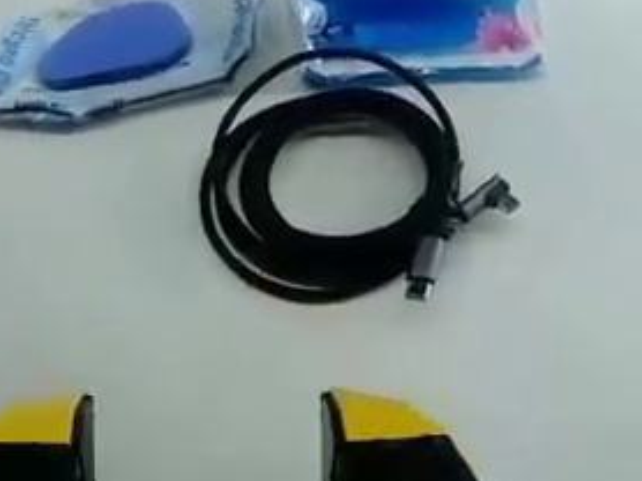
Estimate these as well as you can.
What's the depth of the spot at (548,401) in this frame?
roughly 15.0 centimeters

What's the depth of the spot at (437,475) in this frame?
roughly 8.1 centimeters

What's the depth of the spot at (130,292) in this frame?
roughly 19.0 centimeters

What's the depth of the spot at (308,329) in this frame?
roughly 17.5 centimeters

